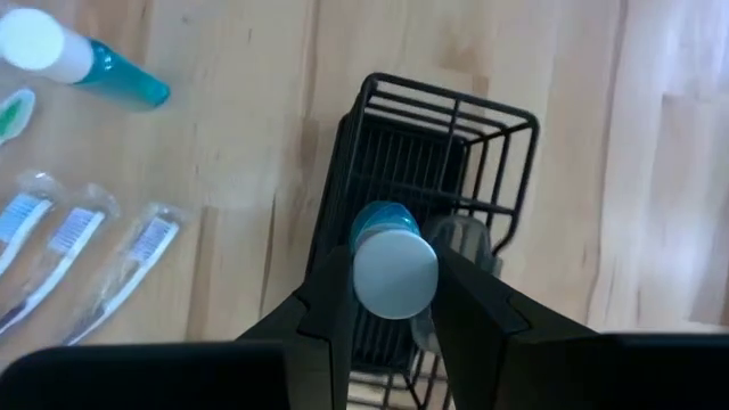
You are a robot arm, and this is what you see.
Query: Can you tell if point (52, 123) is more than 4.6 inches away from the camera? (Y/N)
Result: Y.
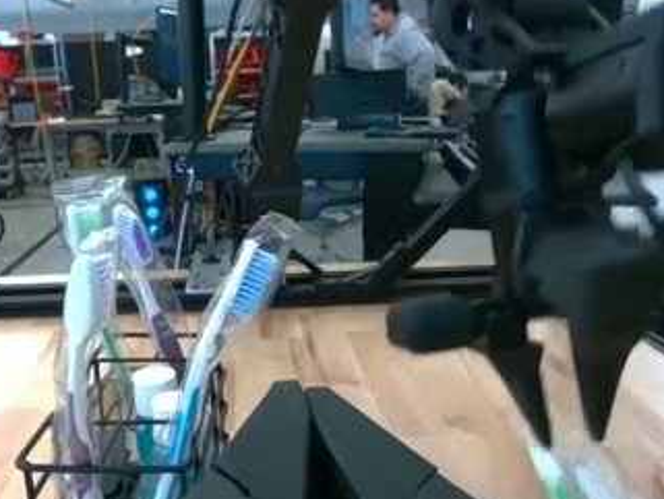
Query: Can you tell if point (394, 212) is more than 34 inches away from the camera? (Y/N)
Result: Y.
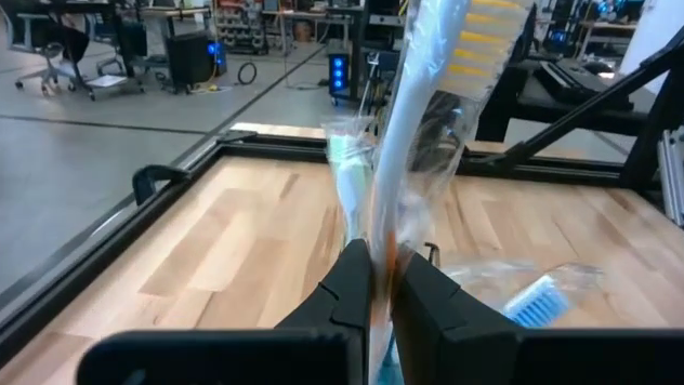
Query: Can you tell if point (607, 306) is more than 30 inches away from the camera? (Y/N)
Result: N.
